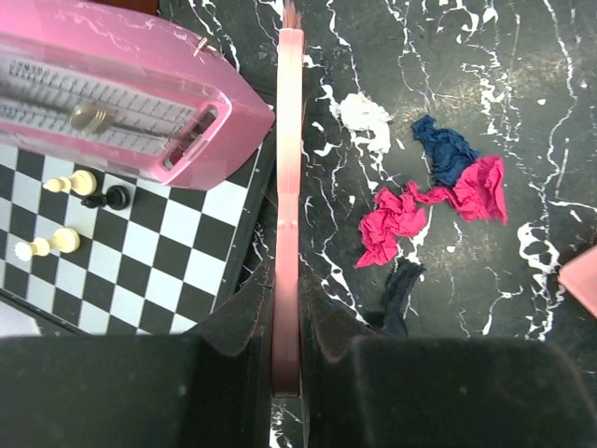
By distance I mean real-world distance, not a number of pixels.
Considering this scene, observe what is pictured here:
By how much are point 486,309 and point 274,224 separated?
0.637ft

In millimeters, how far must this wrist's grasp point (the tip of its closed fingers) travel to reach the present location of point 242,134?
152

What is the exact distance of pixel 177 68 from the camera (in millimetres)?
213

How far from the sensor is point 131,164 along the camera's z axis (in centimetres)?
23.4

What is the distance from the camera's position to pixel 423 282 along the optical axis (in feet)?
1.02

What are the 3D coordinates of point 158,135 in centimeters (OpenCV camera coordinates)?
(-8.4, -5.7, 22.8)

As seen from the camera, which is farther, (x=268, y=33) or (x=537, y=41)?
(x=268, y=33)

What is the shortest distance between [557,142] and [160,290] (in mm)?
359

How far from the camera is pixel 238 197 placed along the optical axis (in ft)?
1.04

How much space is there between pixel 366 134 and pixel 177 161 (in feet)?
0.49

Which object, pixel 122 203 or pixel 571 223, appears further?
pixel 122 203

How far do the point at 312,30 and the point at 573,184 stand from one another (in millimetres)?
233

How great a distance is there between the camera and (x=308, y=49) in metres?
0.30

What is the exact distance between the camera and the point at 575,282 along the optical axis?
0.862 feet

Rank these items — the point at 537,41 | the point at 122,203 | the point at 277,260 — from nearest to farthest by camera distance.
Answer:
the point at 277,260, the point at 537,41, the point at 122,203

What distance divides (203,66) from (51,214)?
249 millimetres

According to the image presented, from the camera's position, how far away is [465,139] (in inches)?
11.07

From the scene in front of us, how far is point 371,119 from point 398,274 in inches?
5.17

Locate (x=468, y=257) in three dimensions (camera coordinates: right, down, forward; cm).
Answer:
(14.5, 2.5, 29.7)

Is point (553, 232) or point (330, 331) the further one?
point (553, 232)

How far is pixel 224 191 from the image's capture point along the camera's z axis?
320 millimetres

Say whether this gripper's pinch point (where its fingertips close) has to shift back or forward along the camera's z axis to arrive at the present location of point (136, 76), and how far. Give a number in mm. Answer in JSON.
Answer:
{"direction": "forward", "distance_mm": 34}

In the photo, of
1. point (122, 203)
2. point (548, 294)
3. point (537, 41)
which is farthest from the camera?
point (122, 203)

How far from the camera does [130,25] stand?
20.8 centimetres

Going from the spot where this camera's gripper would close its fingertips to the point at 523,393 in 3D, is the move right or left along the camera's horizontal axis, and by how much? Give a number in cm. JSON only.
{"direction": "right", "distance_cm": 2.2}

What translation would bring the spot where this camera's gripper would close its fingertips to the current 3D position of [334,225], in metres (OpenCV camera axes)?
(0.039, -0.020, 0.173)

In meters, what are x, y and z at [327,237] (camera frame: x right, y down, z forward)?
(0.032, 0.009, 0.325)
